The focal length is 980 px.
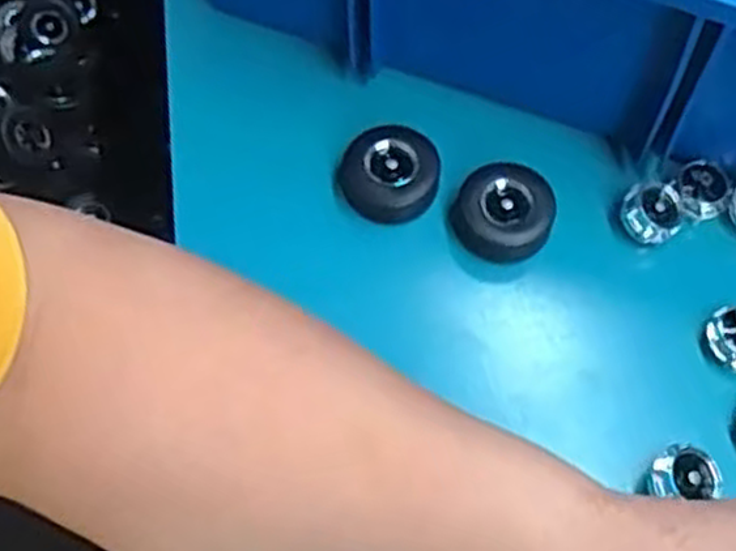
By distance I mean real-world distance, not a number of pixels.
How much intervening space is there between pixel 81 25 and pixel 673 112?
458 mm

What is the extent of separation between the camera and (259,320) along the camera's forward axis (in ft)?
0.987

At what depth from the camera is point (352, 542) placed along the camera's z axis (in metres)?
0.273

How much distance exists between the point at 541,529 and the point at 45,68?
0.513m

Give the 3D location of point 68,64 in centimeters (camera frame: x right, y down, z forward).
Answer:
(-19.2, -13.9, 66.1)

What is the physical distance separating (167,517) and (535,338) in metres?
0.146

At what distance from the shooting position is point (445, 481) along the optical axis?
270mm

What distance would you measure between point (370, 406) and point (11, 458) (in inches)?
4.48

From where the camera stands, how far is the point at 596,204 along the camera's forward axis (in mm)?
395

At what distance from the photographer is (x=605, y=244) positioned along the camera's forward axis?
0.392 metres

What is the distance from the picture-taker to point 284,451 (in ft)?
0.905

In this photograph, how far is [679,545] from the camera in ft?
0.803

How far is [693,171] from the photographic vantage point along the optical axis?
0.385 metres

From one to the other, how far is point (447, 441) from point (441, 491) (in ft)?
0.053

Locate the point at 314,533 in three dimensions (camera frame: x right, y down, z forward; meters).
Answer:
(-0.013, 0.070, 0.276)

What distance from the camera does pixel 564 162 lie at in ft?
1.324

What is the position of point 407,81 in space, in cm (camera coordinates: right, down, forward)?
(1.8, -8.3, 41.4)
